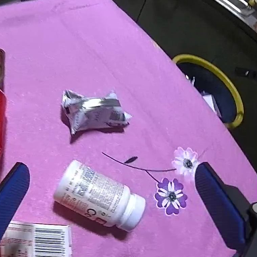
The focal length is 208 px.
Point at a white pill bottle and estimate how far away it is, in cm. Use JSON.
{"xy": [99, 196], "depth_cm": 17.2}
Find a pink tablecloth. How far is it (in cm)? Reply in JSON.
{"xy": [79, 48], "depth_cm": 34.6}
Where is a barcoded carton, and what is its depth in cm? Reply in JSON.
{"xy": [34, 248], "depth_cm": 12.4}
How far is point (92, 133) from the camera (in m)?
0.260
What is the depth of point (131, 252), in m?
0.184
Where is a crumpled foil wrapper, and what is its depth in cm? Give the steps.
Position in the image: (95, 113)
Opposite edges: (63, 114), (121, 105)
Span in pixels = sqrt((121 - 63)**2 + (114 - 105)**2) = 59 px
Physical span ~ 7.1 cm
Depth = focal length * physical span / span in pixels = 208 * 7.1 / 59 = 25.0 cm
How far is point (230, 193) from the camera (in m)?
0.077
